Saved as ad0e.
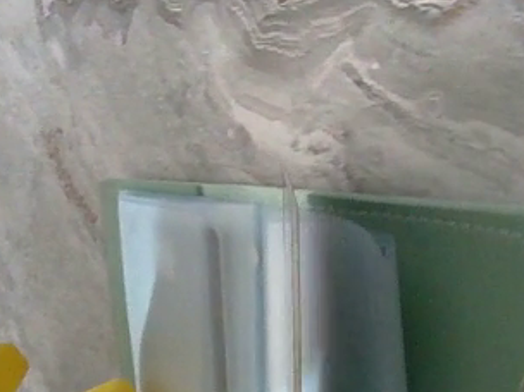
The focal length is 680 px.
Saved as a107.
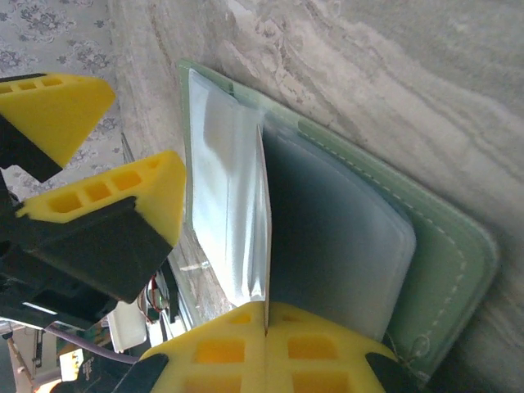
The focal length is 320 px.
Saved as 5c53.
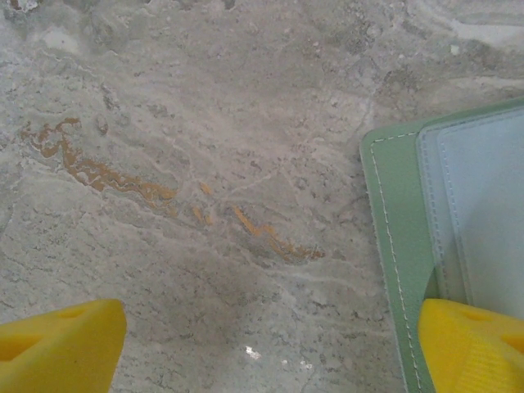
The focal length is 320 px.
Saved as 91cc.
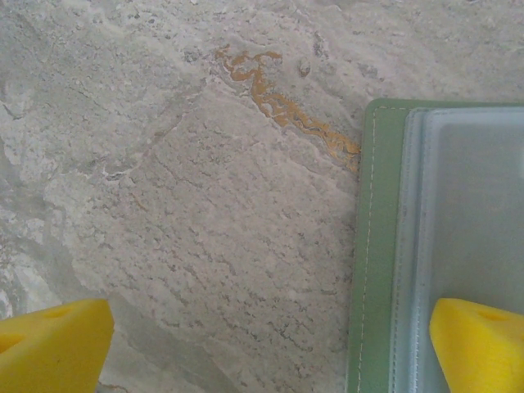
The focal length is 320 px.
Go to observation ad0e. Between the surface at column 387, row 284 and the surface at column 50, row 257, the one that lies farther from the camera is the surface at column 50, row 257.
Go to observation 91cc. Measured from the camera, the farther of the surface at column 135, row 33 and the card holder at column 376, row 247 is the surface at column 135, row 33.
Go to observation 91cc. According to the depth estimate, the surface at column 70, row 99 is 14.4cm from the camera.
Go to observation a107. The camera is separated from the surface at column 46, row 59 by 52.0cm.
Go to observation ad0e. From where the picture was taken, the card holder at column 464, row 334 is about 11.0cm away.
